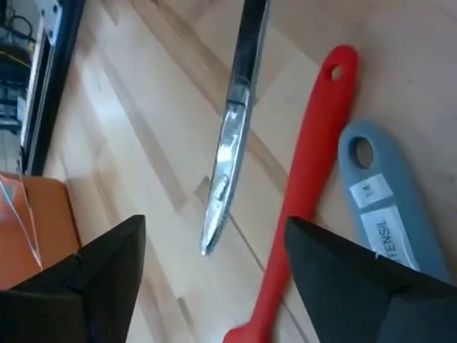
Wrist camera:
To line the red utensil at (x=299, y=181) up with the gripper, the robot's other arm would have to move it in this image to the left.
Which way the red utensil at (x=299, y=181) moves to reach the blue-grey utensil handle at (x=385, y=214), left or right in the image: right.
